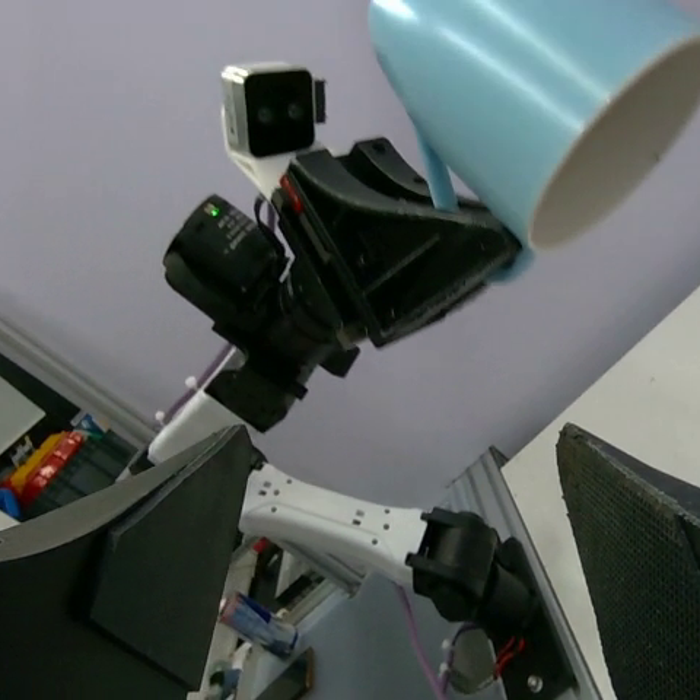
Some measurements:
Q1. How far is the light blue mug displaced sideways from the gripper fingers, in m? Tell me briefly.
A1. 0.043 meters right, approximately.

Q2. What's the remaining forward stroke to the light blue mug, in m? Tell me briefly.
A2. 0.078 meters along the approach axis.

